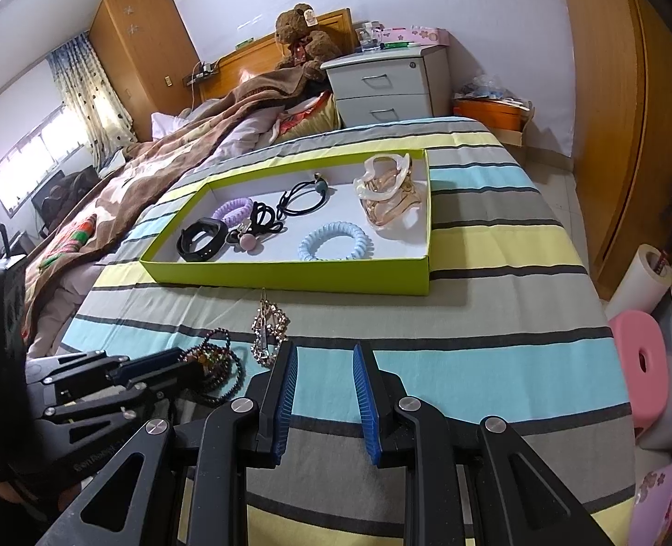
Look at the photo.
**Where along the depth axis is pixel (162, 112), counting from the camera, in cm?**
164.2 cm

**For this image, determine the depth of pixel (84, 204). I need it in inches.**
50.6 in

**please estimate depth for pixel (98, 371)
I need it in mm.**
133 mm

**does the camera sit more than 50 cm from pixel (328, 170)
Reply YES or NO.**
NO

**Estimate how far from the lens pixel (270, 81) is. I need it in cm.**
102.5 cm

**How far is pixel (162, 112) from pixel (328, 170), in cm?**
220.4 cm

